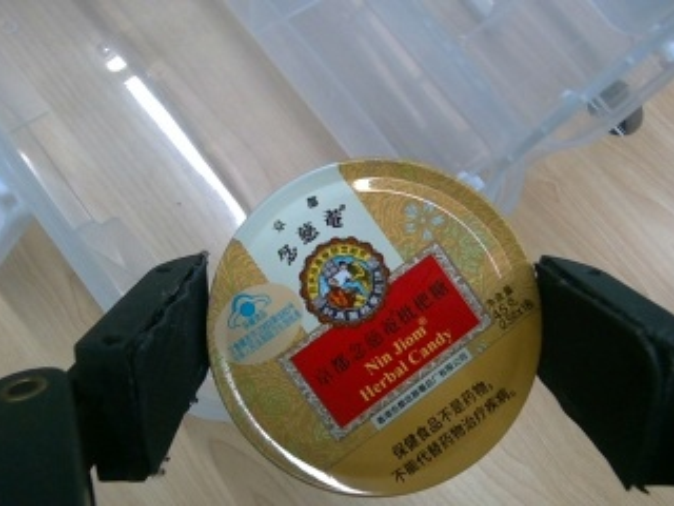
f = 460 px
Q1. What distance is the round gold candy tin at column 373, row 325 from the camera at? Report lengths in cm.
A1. It's 8.5 cm away.

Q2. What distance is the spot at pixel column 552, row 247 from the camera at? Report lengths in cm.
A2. It's 32.2 cm away.

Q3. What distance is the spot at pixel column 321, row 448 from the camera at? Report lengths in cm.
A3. It's 8.4 cm away.

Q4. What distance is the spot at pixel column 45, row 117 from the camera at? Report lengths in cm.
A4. It's 27.8 cm away.

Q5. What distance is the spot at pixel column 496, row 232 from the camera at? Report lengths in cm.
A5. It's 8.8 cm away.

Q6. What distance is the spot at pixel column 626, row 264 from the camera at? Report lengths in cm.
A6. It's 32.9 cm away.

